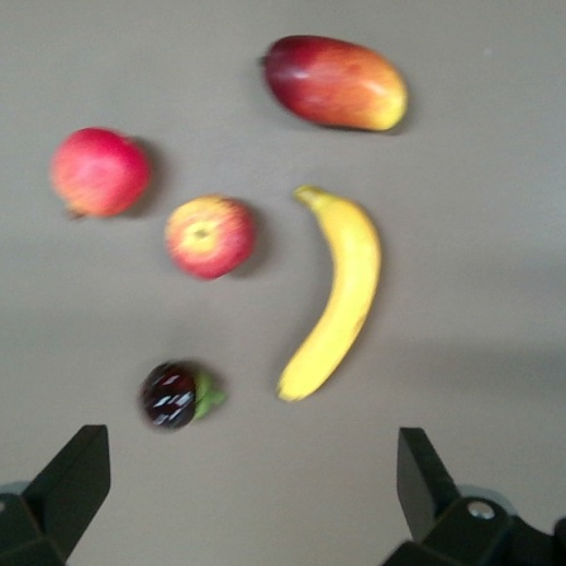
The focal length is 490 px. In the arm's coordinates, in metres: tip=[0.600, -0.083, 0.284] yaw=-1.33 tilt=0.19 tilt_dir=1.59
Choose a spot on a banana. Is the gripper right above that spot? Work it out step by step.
Banana: at (348, 231)
Going straight down, the gripper lands at: (328, 325)
Error right in the picture ≈ 0.018 m
Error up in the picture ≈ 0.079 m
Picture right, in the arm's axes = (cos(yaw), sin(yaw)) = (cos(-1.33), sin(-1.33)) = (0.238, -0.971)
Picture up, in the arm's axes = (-sin(yaw), cos(yaw)) = (0.971, 0.238)
Move = error right * picture right + error up * picture up = 0.018 * (0.238, -0.971) + 0.079 * (0.971, 0.238) = (0.081, 0.001) m
Target = tip + move = (0.600, -0.083) + (0.081, 0.001) = (0.681, -0.082) m
Length of the move = sqrt(0.081^2 + 0.001^2) = 0.081 m
Lined up (within 0.02 m)? 0.081 >= 0.02, so no
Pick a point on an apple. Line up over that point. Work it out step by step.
Apple: at (210, 231)
Going straight down, the gripper lands at: (328, 325)
Error right in the picture ≈ -0.092 m
Error up in the picture ≈ 0.081 m
Picture right, in the arm's axes = (cos(yaw), sin(yaw)) = (cos(-1.33), sin(-1.33)) = (0.238, -0.971)
Picture up, in the arm's axes = (-sin(yaw), cos(yaw)) = (0.971, 0.238)
Move = error right * picture right + error up * picture up = -0.092 * (0.238, -0.971) + 0.081 * (0.971, 0.238) = (0.057, 0.109) m
Target = tip + move = (0.600, -0.083) + (0.057, 0.109) = (0.657, 0.026) m
Length of the move = sqrt(0.057^2 + 0.109^2) = 0.123 m
Lined up to begin with (within 0.02 m)? 0.123 >= 0.02, so no
